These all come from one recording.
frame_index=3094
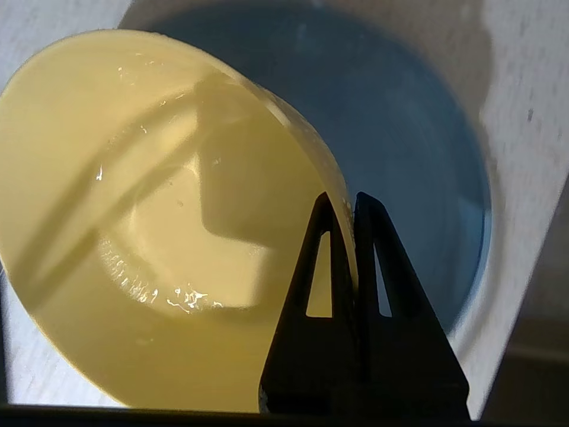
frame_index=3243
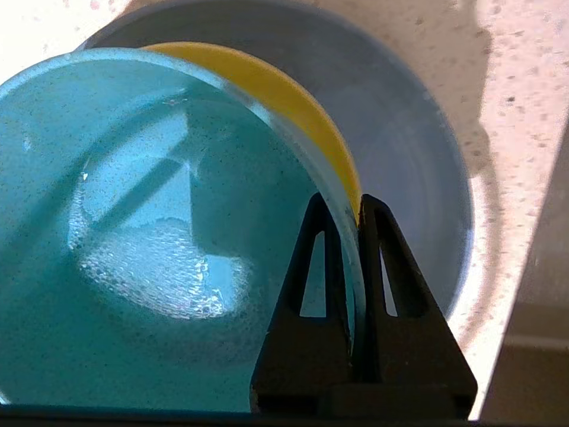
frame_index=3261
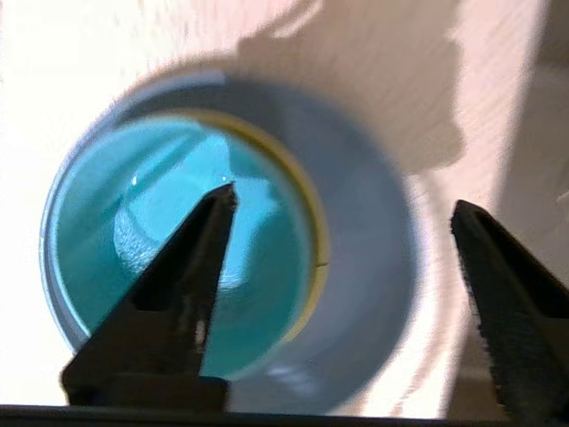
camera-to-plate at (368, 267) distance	8.8 inches
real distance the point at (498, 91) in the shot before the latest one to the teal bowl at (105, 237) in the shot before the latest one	7.4 inches
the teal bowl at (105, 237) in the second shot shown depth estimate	6.6 inches
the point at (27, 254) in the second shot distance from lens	6.0 inches
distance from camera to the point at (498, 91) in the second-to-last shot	6.9 inches
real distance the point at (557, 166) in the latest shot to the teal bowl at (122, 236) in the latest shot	18.4 inches
